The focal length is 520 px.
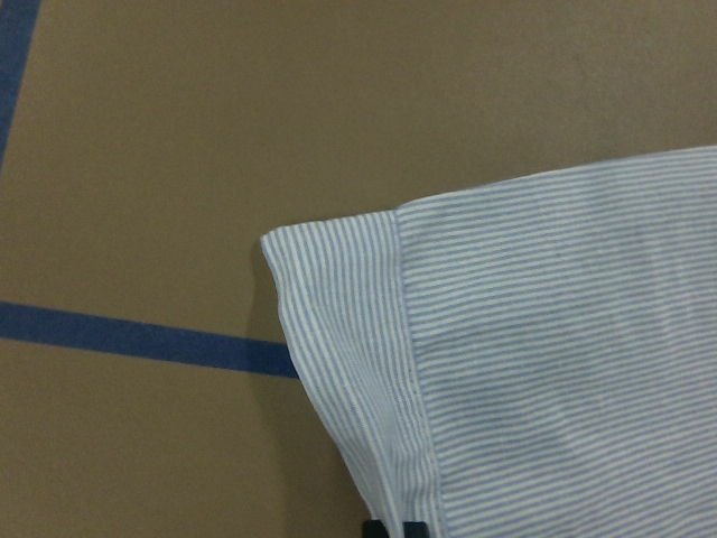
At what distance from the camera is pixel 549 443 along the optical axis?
0.17 meters

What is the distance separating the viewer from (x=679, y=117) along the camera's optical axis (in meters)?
0.20

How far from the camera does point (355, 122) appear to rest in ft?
0.56

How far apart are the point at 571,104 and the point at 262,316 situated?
0.434 ft

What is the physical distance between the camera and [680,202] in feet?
0.64

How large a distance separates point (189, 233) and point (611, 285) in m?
0.14

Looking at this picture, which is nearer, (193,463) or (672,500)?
(193,463)

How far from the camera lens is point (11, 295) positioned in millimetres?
144

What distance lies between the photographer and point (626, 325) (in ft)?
0.61

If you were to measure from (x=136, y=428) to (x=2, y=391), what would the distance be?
0.120 ft

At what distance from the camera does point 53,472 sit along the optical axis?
0.14m

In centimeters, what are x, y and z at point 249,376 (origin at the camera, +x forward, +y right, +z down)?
(15.7, -3.3, 3.1)

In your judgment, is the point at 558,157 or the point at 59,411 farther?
the point at 558,157

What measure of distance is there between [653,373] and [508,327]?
0.199 ft

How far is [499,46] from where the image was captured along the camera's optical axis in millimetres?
183

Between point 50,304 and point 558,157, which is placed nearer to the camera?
point 50,304

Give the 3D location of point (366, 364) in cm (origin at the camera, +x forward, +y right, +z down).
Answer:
(16.4, 0.2, 2.9)

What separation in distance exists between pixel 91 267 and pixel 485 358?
0.408 feet

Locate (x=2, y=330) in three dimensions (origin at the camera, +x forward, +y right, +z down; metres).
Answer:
(0.143, -0.098, 0.016)

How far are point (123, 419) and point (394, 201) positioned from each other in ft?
0.34

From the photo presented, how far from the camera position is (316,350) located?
0.16 m
